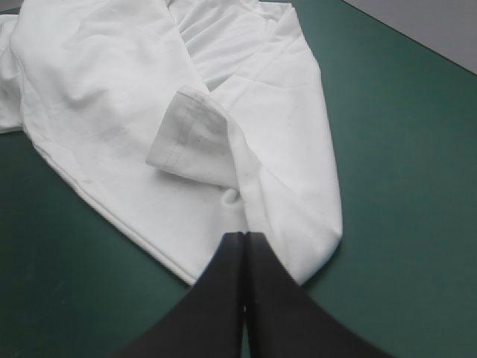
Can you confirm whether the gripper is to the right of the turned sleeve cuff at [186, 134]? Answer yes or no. yes
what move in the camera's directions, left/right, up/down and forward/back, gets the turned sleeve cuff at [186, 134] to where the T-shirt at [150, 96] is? left: 3.7 cm, up: 3.5 cm and forward: 4.9 cm
